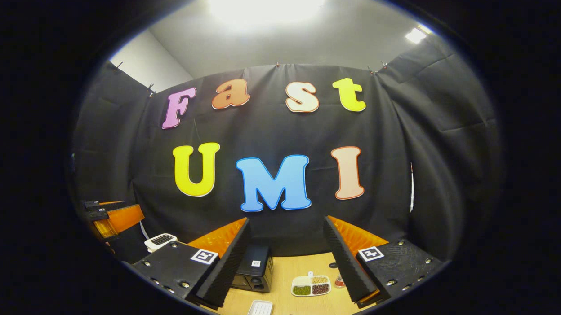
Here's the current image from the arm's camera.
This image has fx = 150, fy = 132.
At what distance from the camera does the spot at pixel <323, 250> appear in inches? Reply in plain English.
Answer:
In this image, the depth of the spot at pixel <323, 250> is roughly 23.3 in.
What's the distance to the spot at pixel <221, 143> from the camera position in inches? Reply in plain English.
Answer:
The spot at pixel <221, 143> lies at roughly 26.8 in from the camera.
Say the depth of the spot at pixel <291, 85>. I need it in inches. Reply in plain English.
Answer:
In camera coordinates, the spot at pixel <291, 85> has a depth of 29.0 in.
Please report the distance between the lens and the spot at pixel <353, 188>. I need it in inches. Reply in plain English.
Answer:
In this image, the depth of the spot at pixel <353, 188> is roughly 25.3 in.
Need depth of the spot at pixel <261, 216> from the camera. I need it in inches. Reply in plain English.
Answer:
The spot at pixel <261, 216> sits 24.8 in from the camera.
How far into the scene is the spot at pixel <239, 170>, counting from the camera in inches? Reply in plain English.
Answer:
In this image, the depth of the spot at pixel <239, 170> is roughly 26.0 in.
